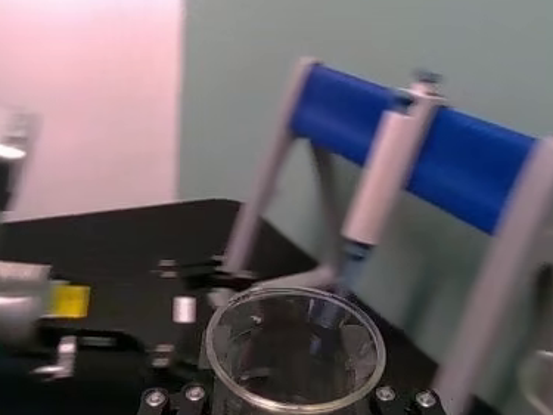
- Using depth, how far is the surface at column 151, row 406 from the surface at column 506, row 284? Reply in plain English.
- ~11.2 inches
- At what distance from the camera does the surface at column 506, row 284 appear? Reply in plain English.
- That's 14.6 inches.
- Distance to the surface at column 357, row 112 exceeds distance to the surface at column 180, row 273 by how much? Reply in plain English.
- 2.9 inches more distance.
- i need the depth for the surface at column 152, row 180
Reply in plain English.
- About 46.9 inches.
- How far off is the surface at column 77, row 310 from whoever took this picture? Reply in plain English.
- Roughly 15.2 inches from the viewpoint.
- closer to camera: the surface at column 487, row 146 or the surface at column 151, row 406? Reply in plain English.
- The surface at column 151, row 406, I think.
